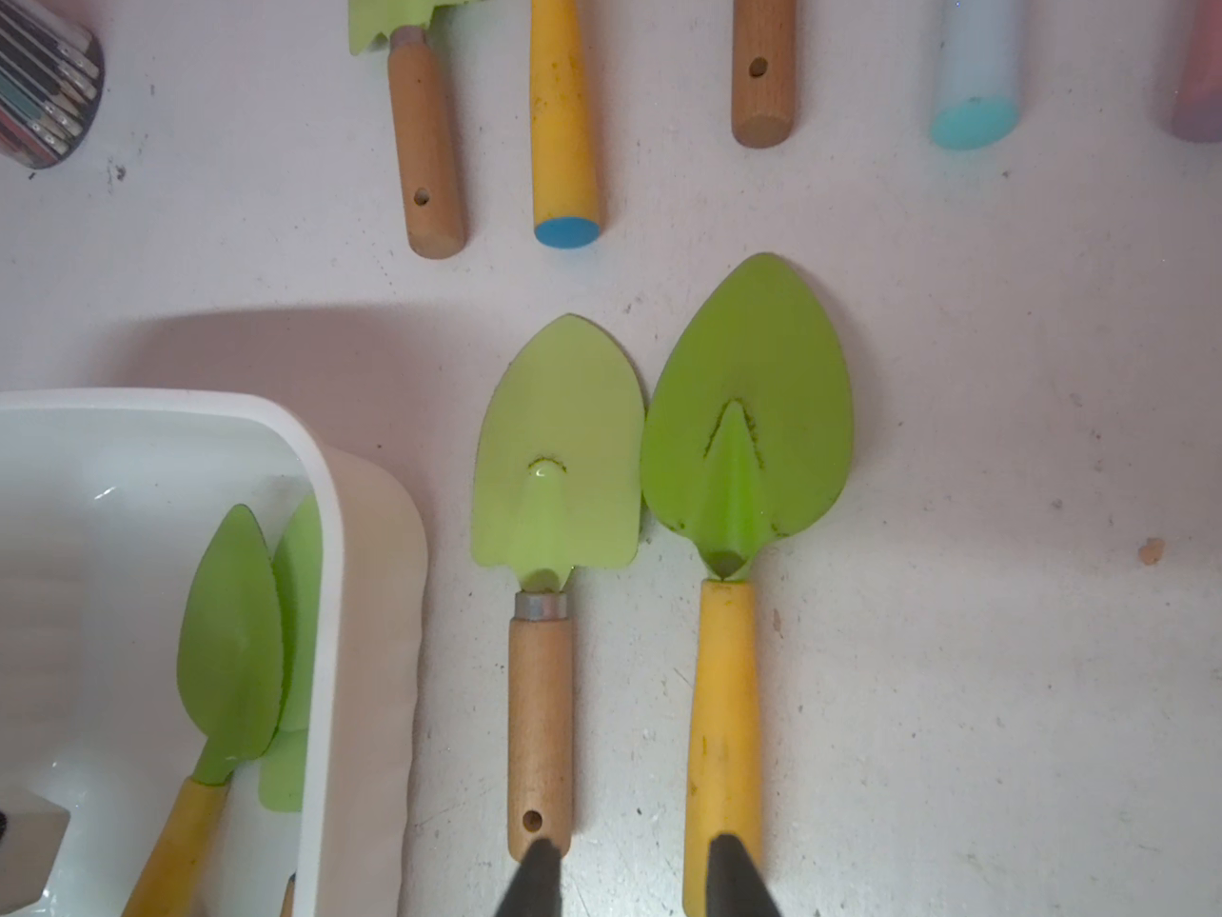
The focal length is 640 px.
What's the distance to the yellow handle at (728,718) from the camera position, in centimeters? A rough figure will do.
About 20 centimeters.
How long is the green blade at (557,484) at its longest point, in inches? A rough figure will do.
4 inches, roughly.
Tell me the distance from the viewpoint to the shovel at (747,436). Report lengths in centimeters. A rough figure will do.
Roughly 21 centimeters from the viewpoint.
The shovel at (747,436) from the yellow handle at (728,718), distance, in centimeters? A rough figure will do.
The distance is about 8 centimeters.
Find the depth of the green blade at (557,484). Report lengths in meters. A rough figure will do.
Estimated at 0.24 meters.
